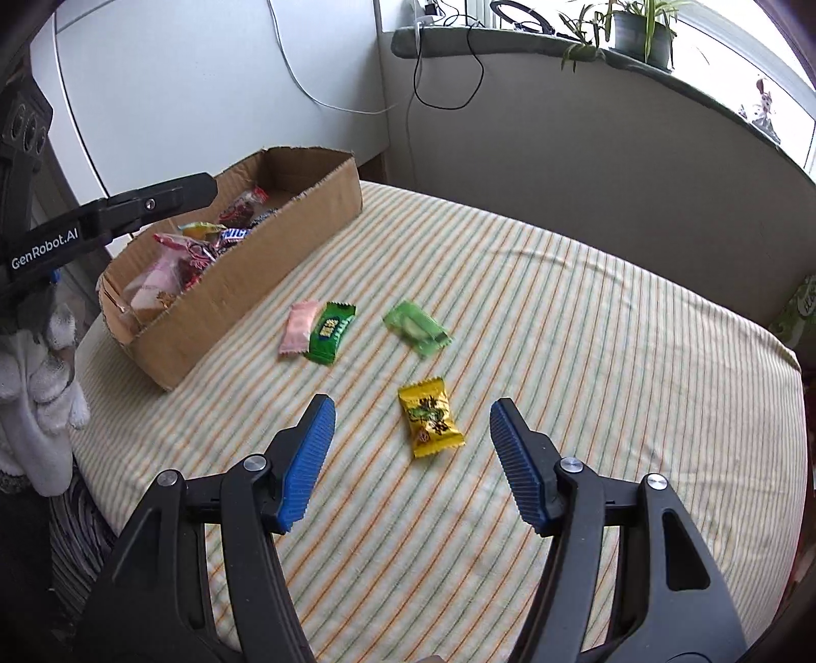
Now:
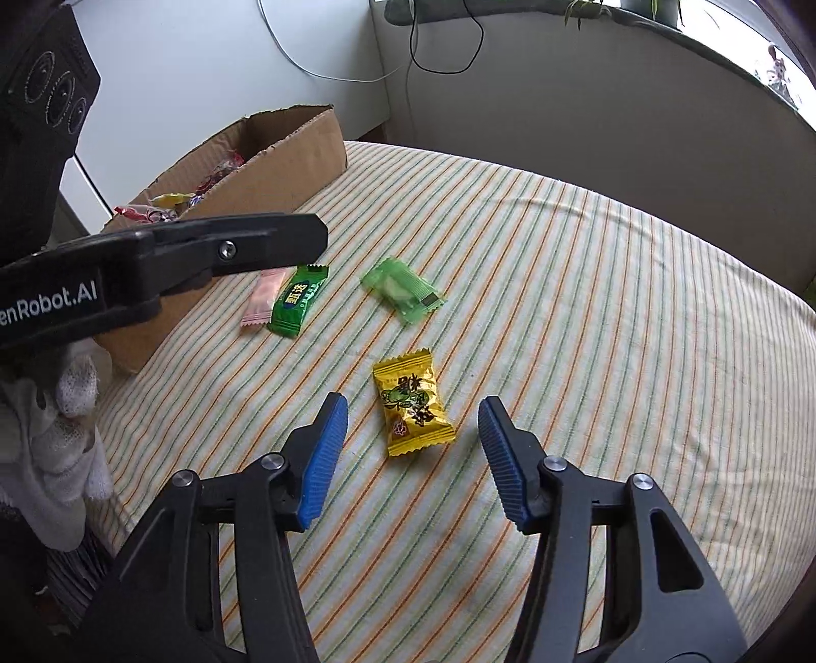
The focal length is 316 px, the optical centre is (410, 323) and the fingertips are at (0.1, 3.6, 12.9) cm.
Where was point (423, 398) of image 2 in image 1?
[440, 414]
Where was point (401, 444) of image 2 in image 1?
[423, 448]
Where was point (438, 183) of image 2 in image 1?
[444, 232]
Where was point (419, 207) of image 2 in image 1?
[428, 255]
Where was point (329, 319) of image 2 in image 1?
[359, 350]
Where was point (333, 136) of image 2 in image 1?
[353, 182]
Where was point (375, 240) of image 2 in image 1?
[393, 284]
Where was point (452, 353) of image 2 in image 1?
[459, 380]
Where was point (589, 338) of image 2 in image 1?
[564, 369]
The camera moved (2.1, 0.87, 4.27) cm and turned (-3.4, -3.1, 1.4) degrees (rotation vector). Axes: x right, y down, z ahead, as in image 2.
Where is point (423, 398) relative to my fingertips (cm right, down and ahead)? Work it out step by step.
Same point in image 1: (440, 414)
Lens distortion: small
With the camera's turn undone = (440, 414) rotated by (3.4, 3.1, -1.4) degrees = (459, 394)
Disparity in x = 459 - 423 = 36 px
Pixels from centre = 459 - 410 = 49 px
Depth = (focal length * move right - pixels from centre * move ahead) / disparity = (316 * 2.1 - 49 * 4.27) / 36 = (663.6 - 209.23) / 36 = 454.37 / 36 = 12.6 cm
Right of the camera = (x - centre x) * depth / focal length = (423 - 410) * 12.6 / 316 = 0.5 cm
Down from the camera = (y - centre y) * depth / focal length = (398 - 323) * 12.6 / 316 = 3.0 cm
From the fingertips = (right, down, depth) - fingertips = (0.5, 3.0, 12.6) - (0.1, 3.6, 12.9) = (0.4, -0.6, -0.3) cm
Between the fingers? yes
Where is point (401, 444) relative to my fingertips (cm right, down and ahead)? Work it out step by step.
Same point in image 1: (423, 448)
Lens distortion: small
With the camera's turn undone = (423, 448) rotated by (3.4, 3.1, -1.4) degrees = (443, 427)
Disparity in x = 443 - 401 = 42 px
Pixels from centre = 443 - 410 = 33 px
Depth = (focal length * move right - pixels from centre * move ahead) / disparity = (316 * 2.1 - 33 * 4.27) / 42 = (663.6 - 140.91) / 42 = 522.69 / 42 = 12.4 cm
Right of the camera: about -0.4 cm
Down from the camera: about 5.1 cm
From the fingertips = (right, down, depth) - fingertips = (-0.4, 5.1, 12.4) - (0.1, 3.6, 12.9) = (-0.5, 1.5, -0.5) cm
Between the fingers? maybe
